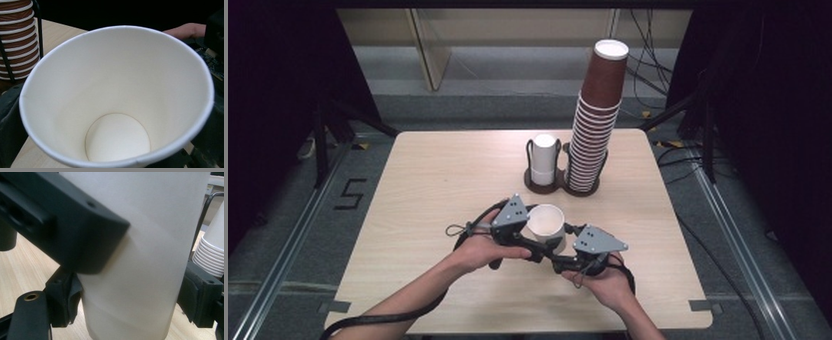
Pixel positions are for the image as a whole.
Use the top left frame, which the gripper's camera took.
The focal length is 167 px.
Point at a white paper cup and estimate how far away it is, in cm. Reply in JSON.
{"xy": [117, 96], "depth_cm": 11.3}
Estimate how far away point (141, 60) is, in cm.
9.0
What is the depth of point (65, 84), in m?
0.093
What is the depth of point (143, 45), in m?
0.085
